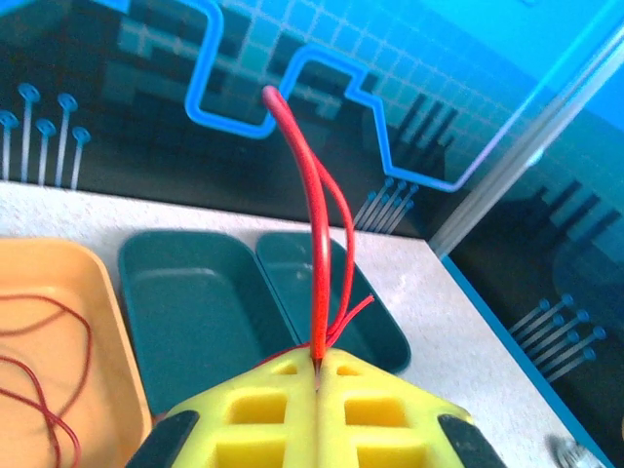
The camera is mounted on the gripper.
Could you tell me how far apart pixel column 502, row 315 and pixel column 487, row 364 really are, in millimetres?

190 mm.

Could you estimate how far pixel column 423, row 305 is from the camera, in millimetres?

708 mm.

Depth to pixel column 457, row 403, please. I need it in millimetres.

558 mm.

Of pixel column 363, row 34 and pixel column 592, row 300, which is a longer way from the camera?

Pixel column 592, row 300.

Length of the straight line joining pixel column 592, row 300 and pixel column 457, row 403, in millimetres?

343 mm.

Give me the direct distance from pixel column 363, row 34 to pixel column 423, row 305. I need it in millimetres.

471 mm.

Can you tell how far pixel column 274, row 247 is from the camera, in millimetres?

561 mm.

